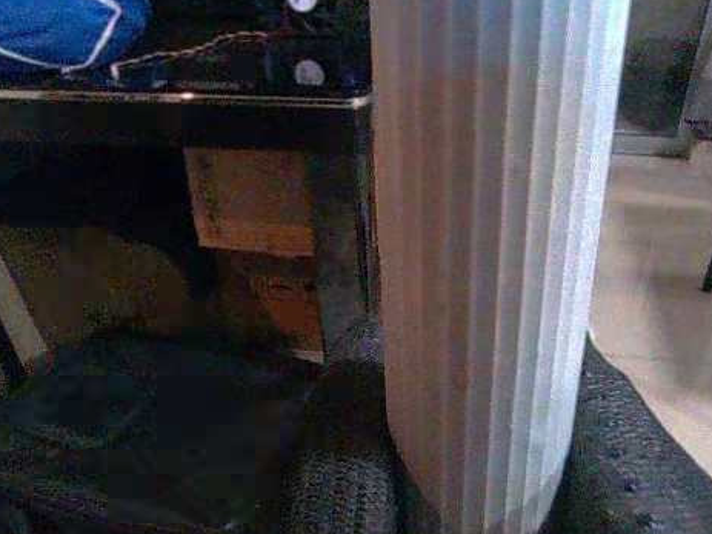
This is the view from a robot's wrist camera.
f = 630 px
**What's the as-the-crow-flies distance from pixel column 26, row 497 to pixel column 46, row 399?
Options: 4.4 in | 6.7 in**
6.7 in

**Based on this photo, what's the distance between pixel column 217, row 288 and pixel column 185, row 45?
Options: 26.0 in | 15.2 in | 44.5 in**
15.2 in

**How far is pixel column 568, row 265 from me, looking through this camera?
Options: 1.3 in | 2.3 in**
2.3 in

**Compute the depth of pixel column 217, row 288 in camera coordinates.
Options: 42.4 in | 92.6 in**
42.4 in

**depth from camera for pixel column 185, row 45
Options: 39.5 in | 172.8 in | 82.6 in | 18.9 in**
39.5 in

**What's the distance to pixel column 100, row 345 from the camera position?
Options: 43.4 in | 94.3 in | 204.8 in | 444.9 in**
43.4 in

**Quick one: depth of pixel column 252, row 203?
Options: 67.4 in | 37.1 in**
37.1 in

